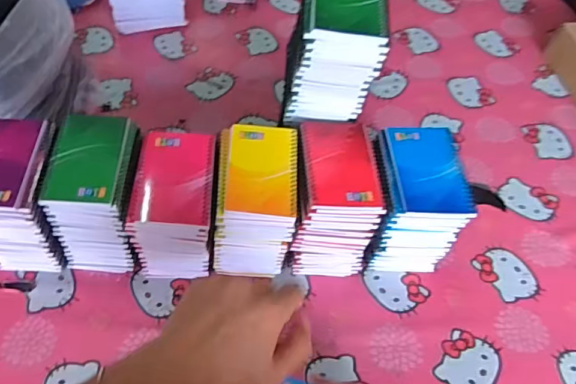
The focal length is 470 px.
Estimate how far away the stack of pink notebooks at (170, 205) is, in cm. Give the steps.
Edge pixels: (173, 131), (166, 278)
Physical span ≈ 19.1 cm
Span in pixels = √((173 - 166)² + (278 - 131)²) = 147 px
Distance from the camera = focal length × physical span / span in pixels = 470 × 19.1 / 147 = 61.1 cm
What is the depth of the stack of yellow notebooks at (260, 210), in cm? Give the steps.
Edge pixels: (261, 125), (252, 277)
Physical span ≈ 19.8 cm
Span in pixels = √((261 - 252)² + (277 - 125)²) = 152 px
Distance from the camera = focal length × physical span / span in pixels = 470 × 19.8 / 152 = 61.2 cm
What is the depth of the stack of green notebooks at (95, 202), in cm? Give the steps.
Edge pixels: (93, 115), (86, 271)
Physical span ≈ 20.3 cm
Span in pixels = √((93 - 86)² + (271 - 115)²) = 156 px
Distance from the camera = focal length × physical span / span in pixels = 470 × 20.3 / 156 = 61.2 cm
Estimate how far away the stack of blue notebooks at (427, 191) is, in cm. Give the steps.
Edge pixels: (421, 127), (421, 273)
Physical span ≈ 19.2 cm
Span in pixels = 273 - 127 = 146 px
Distance from the camera = focal length × physical span / span in pixels = 470 × 19.2 / 146 = 61.8 cm
